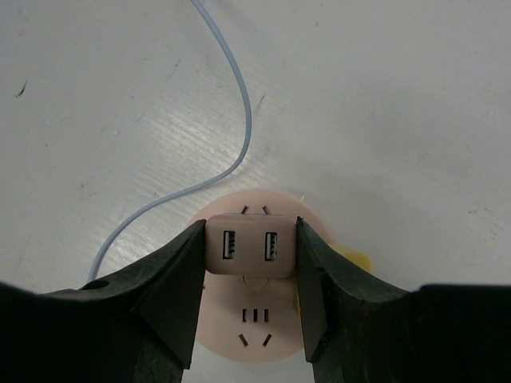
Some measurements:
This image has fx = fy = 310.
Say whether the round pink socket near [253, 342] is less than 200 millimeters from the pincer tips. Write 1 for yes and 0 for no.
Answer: 1
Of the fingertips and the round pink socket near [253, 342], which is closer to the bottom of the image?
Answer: The round pink socket near [253, 342] is closer to the bottom edge than the fingertips.
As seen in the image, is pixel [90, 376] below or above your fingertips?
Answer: Pixel [90, 376] appears below the fingertips in the image.
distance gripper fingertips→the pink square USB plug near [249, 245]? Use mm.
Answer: From the end effector fingertips to the pink square USB plug near [249, 245] it is 15 millimeters.
